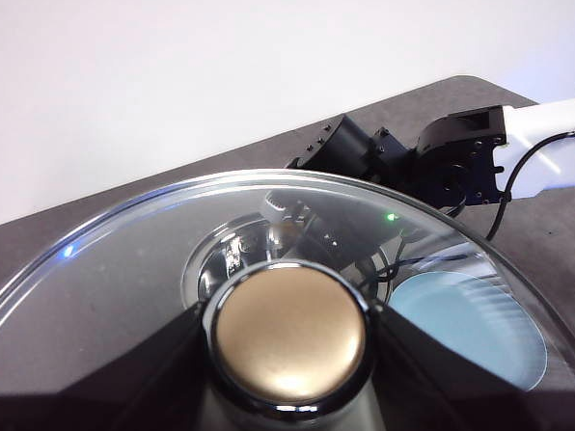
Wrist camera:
[request] is the camera less than 8 cm away from the spot at <322, 250>
a: No b: Yes
[reply] a
[request] How far off is the spot at <188, 74> from whoever took this picture?
a: 126.5 cm b: 83.2 cm
[reply] b
[request] Seen from the camera, which is farther off, the plate located at <464, 318> or the spot at <173, 386>?
a: the spot at <173, 386> b: the plate located at <464, 318>
[reply] b
